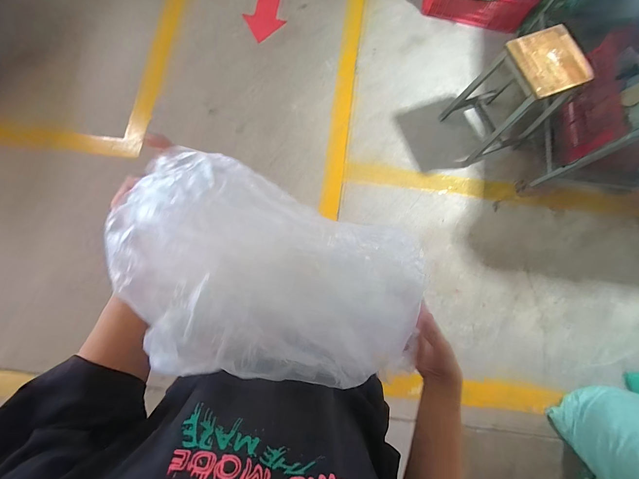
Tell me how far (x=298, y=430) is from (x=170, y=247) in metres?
0.220

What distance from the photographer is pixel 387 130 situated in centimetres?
160.1

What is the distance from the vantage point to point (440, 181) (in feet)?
5.135

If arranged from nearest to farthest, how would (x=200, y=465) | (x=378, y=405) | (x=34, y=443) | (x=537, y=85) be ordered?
(x=200, y=465) → (x=34, y=443) → (x=378, y=405) → (x=537, y=85)

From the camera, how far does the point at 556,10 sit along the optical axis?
1517mm

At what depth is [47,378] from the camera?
12.05 inches

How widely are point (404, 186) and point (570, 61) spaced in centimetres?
78.3

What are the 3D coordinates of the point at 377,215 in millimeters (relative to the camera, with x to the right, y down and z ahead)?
(308, -127, 1485)

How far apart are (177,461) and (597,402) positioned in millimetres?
1760

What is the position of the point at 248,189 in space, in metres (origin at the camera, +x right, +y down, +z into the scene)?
(-0.066, -0.047, 0.263)

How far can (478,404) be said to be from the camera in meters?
1.373

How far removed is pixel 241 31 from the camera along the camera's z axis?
176.2 centimetres

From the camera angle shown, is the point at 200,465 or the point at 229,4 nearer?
the point at 200,465

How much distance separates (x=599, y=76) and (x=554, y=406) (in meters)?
1.721

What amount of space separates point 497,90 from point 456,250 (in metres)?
0.885

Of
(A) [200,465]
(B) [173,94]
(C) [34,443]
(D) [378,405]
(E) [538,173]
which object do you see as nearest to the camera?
(A) [200,465]

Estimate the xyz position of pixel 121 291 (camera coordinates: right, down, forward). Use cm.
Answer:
(-17.3, 4.5, 24.5)

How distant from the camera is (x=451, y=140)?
1.576 meters

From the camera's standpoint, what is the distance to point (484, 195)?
1.531 metres

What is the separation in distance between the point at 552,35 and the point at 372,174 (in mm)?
908

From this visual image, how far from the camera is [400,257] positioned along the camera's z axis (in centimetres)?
33.7

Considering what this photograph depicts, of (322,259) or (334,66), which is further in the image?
(334,66)
